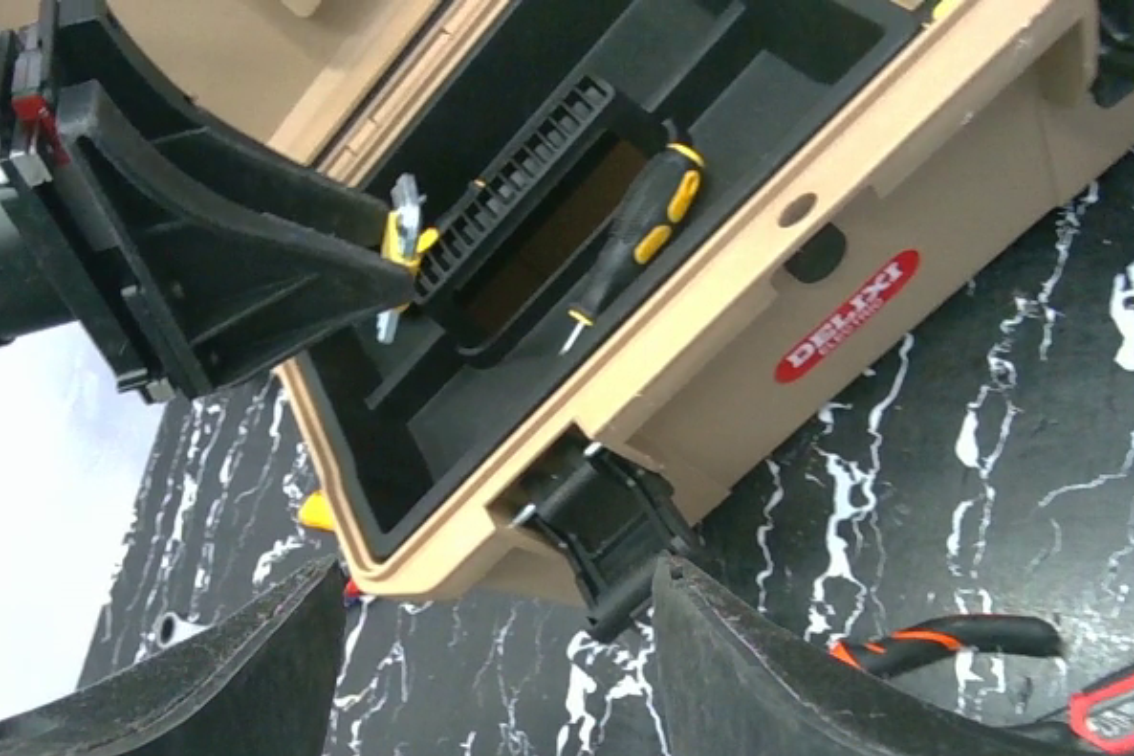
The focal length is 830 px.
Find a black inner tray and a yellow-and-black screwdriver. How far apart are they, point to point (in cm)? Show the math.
Black inner tray: at (744, 71), depth: about 36.3 cm
Yellow-and-black screwdriver: at (658, 200), depth: about 34.6 cm
Gap in the image plane: about 7.5 cm
Depth gap = 36.3 - 34.6 = 1.7 cm
Total distance = sqrt(gap in the image plane^2 + depth gap^2) = sqrt(7.5^2 + 1.7^2) = 7.7 cm
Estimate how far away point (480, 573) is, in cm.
33.2
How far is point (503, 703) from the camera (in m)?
0.50
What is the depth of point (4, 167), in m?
0.21
